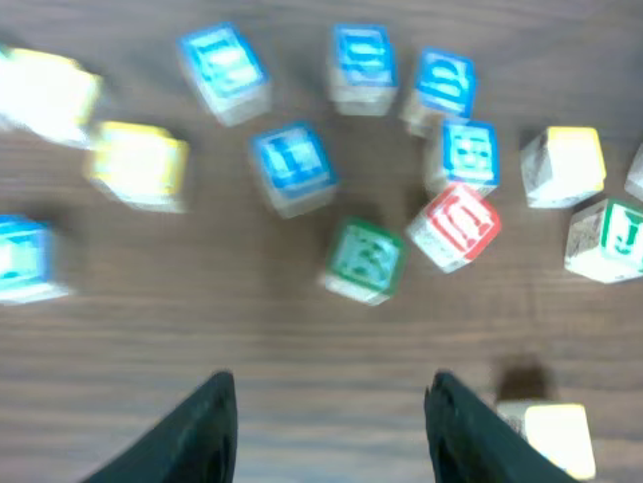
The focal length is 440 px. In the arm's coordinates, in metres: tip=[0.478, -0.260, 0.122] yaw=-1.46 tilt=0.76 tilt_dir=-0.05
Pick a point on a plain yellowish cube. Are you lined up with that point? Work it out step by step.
Plain yellowish cube: at (556, 439)
Spot straight below the gripper: (287, 383)
Gap right in the image ≈ 0.119 m
Gap up in the image ≈ -0.023 m
Image right, in the arm's axes = (cos(yaw), sin(yaw)) = (cos(-1.46), sin(-1.46)) = (0.111, -0.994)
Image up, in the arm's axes = (-sin(yaw), cos(yaw)) = (0.994, 0.111)
Move = gap right × image right + gap up × image up = 0.119 × (0.111, -0.994) + (-0.023) × (0.994, 0.111) = (-0.010, -0.121) m
Target = tip + move = (0.478, -0.260) + (-0.010, -0.121) = (0.468, -0.381) m
Length of the move = √((-0.010)² + (-0.121)²) = 0.121 m
Lined up (within 0.02 m)? 0.121 ≥ 0.02, so no
